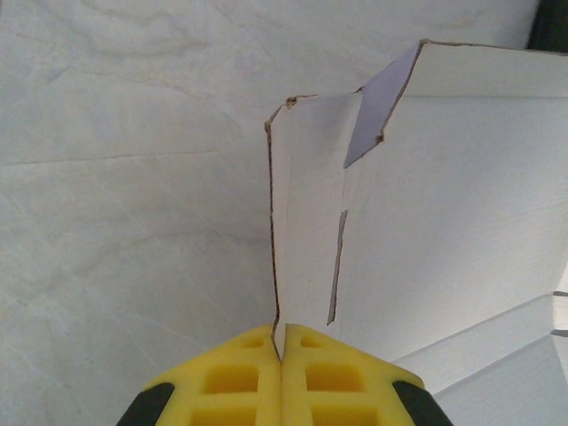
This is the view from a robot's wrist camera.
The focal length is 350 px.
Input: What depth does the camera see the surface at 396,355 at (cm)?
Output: about 20.3 centimetres
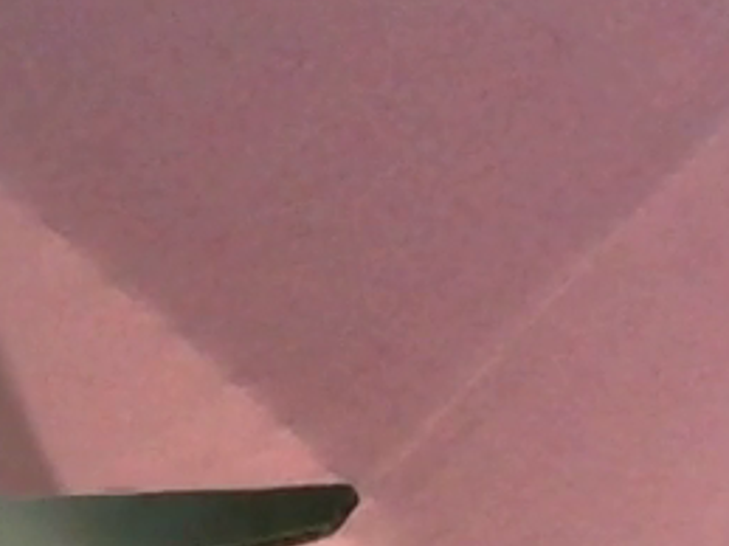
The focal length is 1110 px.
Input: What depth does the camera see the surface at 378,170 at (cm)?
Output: about 8.9 centimetres
